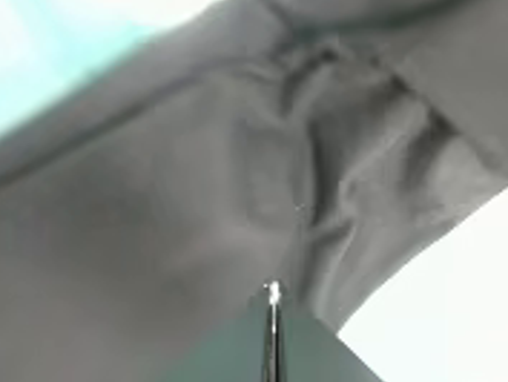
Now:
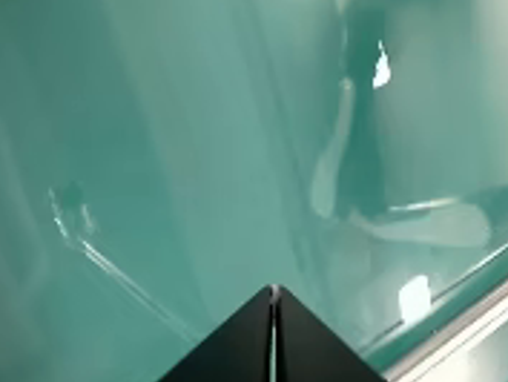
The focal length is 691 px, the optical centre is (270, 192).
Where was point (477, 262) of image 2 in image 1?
out of view
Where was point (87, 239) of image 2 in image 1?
out of view
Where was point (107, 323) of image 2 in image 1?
out of view
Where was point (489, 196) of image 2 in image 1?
out of view
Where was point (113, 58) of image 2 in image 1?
out of view
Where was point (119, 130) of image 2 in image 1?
out of view
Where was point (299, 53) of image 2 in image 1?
out of view
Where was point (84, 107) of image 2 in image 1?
out of view
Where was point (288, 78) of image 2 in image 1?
out of view
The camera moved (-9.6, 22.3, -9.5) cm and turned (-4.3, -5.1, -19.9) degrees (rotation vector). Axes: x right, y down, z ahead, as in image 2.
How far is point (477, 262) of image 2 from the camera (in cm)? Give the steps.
Same point in image 1: out of view, so can't triangulate
Depth by eye ~ 56.2 cm
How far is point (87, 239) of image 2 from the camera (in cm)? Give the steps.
Same point in image 1: out of view, so can't triangulate
Depth by eye ~ 37.4 cm
